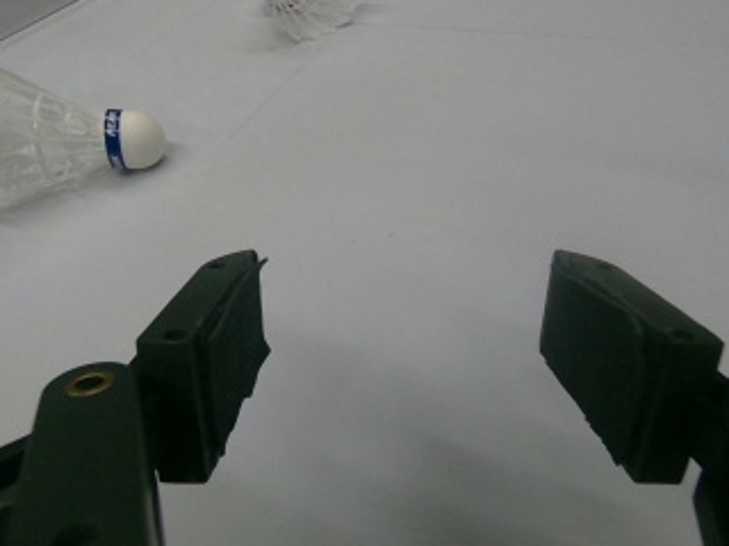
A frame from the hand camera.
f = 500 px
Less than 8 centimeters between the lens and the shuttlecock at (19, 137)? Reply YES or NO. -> NO
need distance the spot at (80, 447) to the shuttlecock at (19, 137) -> Best guess: 186 millimeters.
